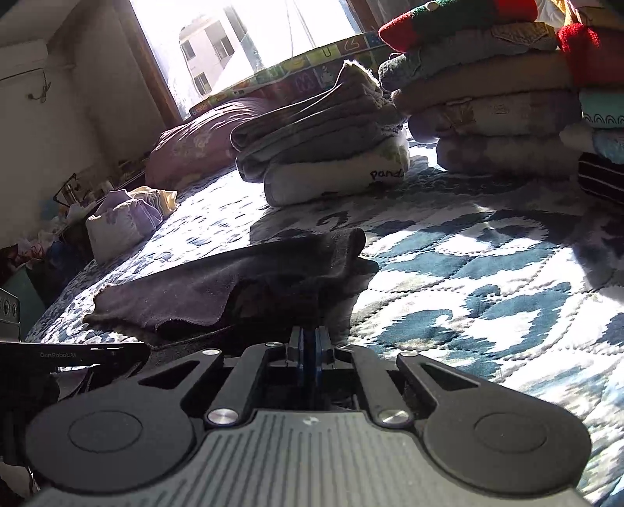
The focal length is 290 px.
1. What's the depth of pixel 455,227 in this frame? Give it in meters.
0.222m
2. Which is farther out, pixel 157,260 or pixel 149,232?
Pixel 149,232
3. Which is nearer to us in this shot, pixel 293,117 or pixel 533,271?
Pixel 533,271
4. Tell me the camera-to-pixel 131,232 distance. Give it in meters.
0.712m
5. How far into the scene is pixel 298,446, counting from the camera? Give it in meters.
0.048m
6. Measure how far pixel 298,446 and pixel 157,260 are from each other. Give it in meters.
0.505m
